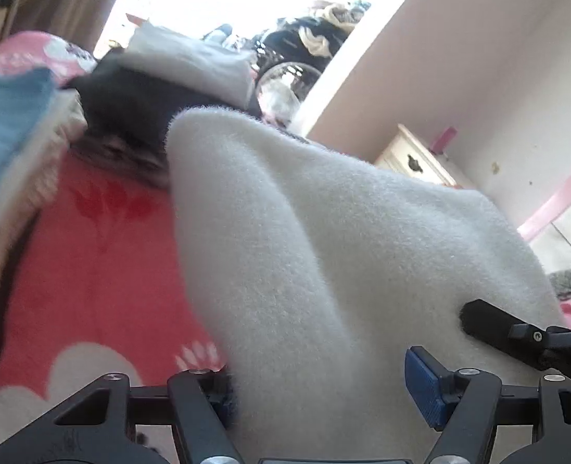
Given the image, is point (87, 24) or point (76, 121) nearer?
point (76, 121)

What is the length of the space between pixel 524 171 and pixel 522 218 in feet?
0.843

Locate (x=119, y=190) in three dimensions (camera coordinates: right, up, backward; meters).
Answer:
(-0.235, 0.061, -0.514)

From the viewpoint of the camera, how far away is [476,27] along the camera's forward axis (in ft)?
5.698

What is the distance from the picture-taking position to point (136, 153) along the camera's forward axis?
523 mm

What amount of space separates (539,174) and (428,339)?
187.6 cm

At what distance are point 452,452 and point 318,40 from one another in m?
2.347

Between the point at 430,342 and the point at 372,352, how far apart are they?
2.9 cm

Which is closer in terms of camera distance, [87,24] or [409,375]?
[409,375]

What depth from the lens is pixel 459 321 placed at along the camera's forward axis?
6.42 inches

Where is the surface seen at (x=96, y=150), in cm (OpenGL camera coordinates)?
(-27.6, 12.1, -51.1)

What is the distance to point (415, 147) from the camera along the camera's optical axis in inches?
70.91

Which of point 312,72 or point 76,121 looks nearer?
point 76,121

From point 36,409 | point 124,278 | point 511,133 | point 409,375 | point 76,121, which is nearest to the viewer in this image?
point 409,375

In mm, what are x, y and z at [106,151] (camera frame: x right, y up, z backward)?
(-262, 118, -517)

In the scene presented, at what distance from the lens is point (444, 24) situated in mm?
1724

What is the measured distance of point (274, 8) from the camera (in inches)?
120.49

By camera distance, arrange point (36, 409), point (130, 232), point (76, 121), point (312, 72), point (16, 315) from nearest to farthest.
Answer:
point (36, 409)
point (16, 315)
point (76, 121)
point (130, 232)
point (312, 72)

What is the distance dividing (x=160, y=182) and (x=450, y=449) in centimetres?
55.7

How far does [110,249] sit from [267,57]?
84.35 inches

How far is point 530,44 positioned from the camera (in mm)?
1739

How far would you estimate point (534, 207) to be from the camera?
5.192 feet

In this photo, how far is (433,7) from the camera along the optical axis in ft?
5.455
